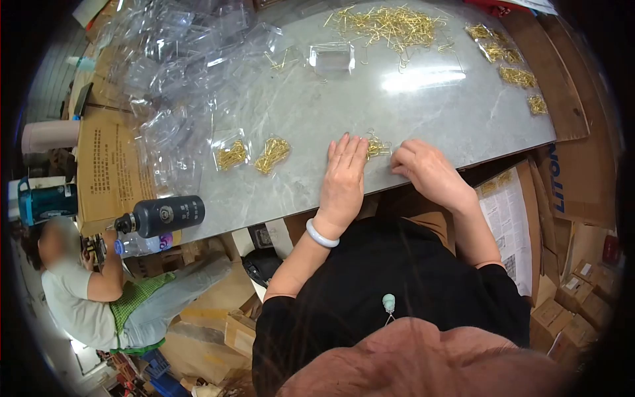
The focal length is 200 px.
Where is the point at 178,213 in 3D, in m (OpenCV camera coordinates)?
(-0.277, 0.018, 0.328)

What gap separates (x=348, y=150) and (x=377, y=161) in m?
0.058

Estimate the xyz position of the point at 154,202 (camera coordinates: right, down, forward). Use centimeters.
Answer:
(-30.1, -0.2, 28.0)

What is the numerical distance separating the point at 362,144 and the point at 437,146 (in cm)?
14.5

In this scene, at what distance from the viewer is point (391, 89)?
319 mm

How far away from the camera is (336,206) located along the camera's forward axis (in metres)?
0.310

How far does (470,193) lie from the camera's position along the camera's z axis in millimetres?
239

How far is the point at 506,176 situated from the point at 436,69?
17.99 inches

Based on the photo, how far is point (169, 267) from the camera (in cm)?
112.5

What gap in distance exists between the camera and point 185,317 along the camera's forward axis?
54.88 inches

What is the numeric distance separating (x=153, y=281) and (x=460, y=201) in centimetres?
101.2

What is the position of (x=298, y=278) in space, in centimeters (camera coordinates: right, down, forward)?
(-3.6, 12.5, 32.4)

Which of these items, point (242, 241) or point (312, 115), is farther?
point (242, 241)

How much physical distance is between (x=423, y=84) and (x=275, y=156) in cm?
31.9

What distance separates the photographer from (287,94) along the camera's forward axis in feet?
1.156

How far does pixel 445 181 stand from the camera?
9.63 inches

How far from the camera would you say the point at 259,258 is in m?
0.674

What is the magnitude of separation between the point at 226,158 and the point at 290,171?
0.460 ft

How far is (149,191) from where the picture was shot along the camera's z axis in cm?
36.3
